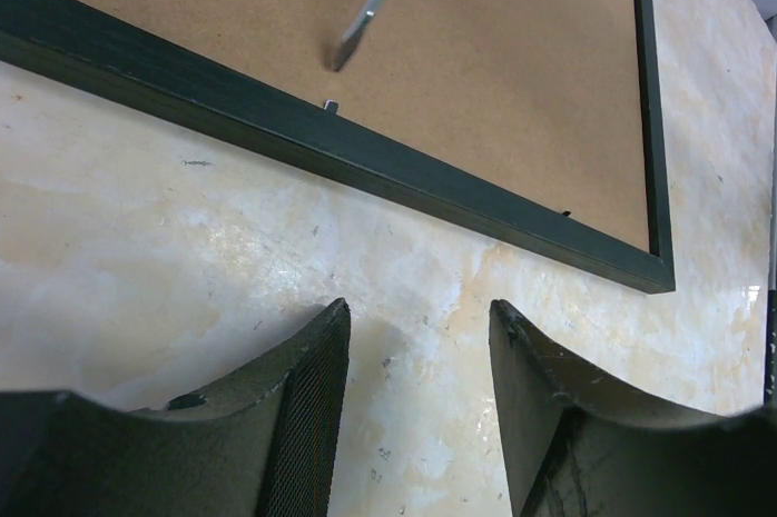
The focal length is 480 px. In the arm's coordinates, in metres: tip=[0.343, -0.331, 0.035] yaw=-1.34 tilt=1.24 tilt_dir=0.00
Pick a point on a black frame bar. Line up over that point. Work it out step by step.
Black frame bar: at (20, 22)
Spot straight below the gripper: (388, 320)
Offset right in the picture ≈ -0.110 m
Offset up in the picture ≈ 0.056 m
Picture right, in the arm's axes = (cos(yaw), sin(yaw)) = (cos(-1.34), sin(-1.34)) = (0.229, -0.973)
Picture up, in the arm's axes = (-sin(yaw), cos(yaw)) = (0.973, 0.229)
Move = offset right × picture right + offset up × picture up = -0.110 × (0.229, -0.973) + 0.056 × (0.973, 0.229) = (0.029, 0.120) m
Target = tip + move = (0.343, -0.331) + (0.029, 0.120) = (0.372, -0.211) m
Length of the move = √(0.029² + 0.120²) = 0.123 m
Lined up before moving (within 0.02 m)? 0.123 ≥ 0.02, so no
